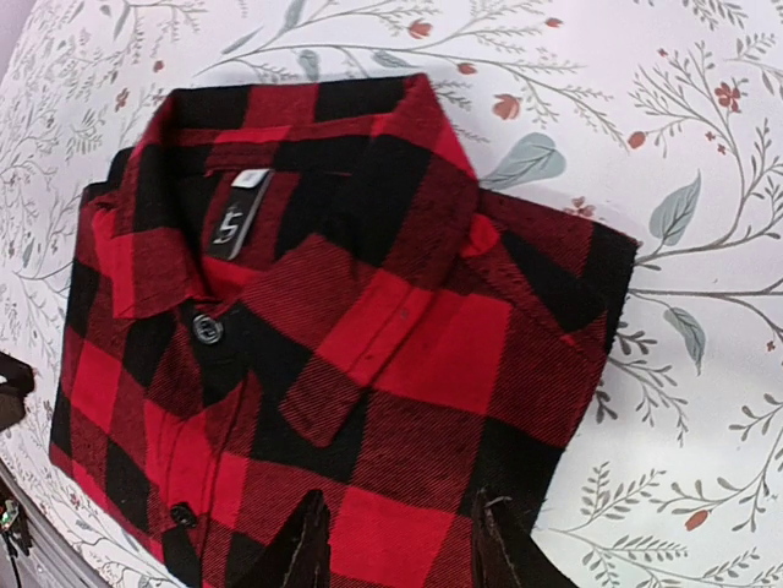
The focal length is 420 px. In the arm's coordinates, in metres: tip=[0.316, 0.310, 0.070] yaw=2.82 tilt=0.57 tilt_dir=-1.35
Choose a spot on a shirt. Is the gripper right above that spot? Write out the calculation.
Shirt: at (393, 354)
Where the gripper would land: (432, 459)
Offset right in the image ≈ -0.012 m
Offset up in the image ≈ 0.034 m
Image right, in the arm's axes = (cos(yaw), sin(yaw)) = (cos(2.82), sin(2.82)) = (-0.949, 0.316)
Image up, in the arm's axes = (-sin(yaw), cos(yaw)) = (-0.316, -0.949)
Move = offset right * image right + offset up * image up = -0.012 * (-0.949, 0.316) + 0.034 * (-0.316, -0.949) = (0.001, -0.036) m
Target = tip + move = (0.316, 0.310) + (0.001, -0.036) = (0.317, 0.274) m
Distance to move = sqrt(0.001^2 + (-0.036)^2) = 0.036 m
Lined up (within 0.02 m)? 0.036 >= 0.02, so no
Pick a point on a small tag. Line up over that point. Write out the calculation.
Small tag: at (248, 186)
Where the gripper would land: (432, 459)
Offset right in the image ≈ -0.067 m
Offset up in the image ≈ 0.095 m
Image right, in the arm's axes = (cos(yaw), sin(yaw)) = (cos(2.82), sin(2.82)) = (-0.949, 0.316)
Image up, in the arm's axes = (-sin(yaw), cos(yaw)) = (-0.316, -0.949)
Move = offset right * image right + offset up * image up = -0.067 * (-0.949, 0.316) + 0.095 * (-0.316, -0.949) = (0.034, -0.111) m
Target = tip + move = (0.316, 0.310) + (0.034, -0.111) = (0.350, 0.199) m
Distance to move = sqrt(0.034^2 + (-0.111)^2) = 0.116 m
Lined up before the move (within 0.02 m)? 0.116 >= 0.02, so no
